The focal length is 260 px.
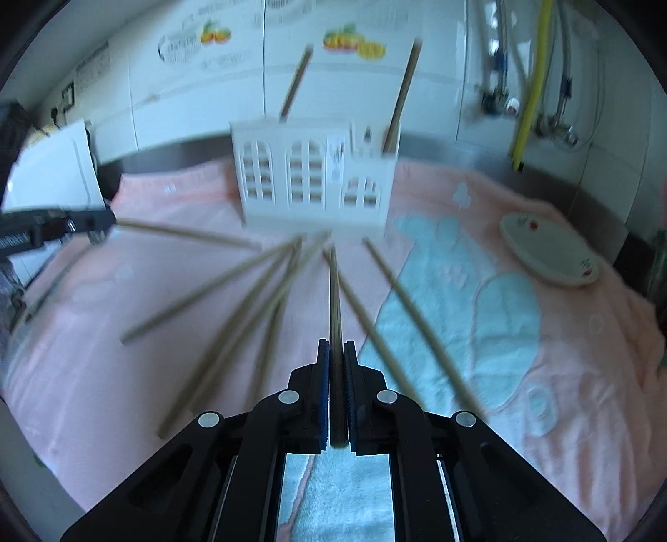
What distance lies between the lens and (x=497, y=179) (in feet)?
1.155

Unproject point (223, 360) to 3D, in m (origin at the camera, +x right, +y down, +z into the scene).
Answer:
(-0.084, 0.059, 0.180)

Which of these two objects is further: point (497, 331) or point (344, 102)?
point (344, 102)

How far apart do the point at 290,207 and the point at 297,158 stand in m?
0.062

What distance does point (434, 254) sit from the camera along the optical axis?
292mm

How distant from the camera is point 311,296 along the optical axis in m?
0.235

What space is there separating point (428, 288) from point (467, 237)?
0.146 metres

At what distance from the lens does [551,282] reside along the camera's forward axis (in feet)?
0.819

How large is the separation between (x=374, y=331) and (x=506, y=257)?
0.781 feet

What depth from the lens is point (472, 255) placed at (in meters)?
0.297

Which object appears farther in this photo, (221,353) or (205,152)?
(205,152)

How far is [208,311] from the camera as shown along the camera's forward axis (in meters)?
0.215

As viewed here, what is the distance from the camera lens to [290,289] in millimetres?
241

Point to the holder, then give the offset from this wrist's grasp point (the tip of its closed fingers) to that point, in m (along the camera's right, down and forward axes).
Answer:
[313,183], offset (-0.022, -0.146, 0.137)

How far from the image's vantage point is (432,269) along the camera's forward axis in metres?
0.271

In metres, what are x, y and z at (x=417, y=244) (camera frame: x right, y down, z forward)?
(0.106, -0.049, 0.308)

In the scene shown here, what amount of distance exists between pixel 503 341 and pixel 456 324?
5.0cm
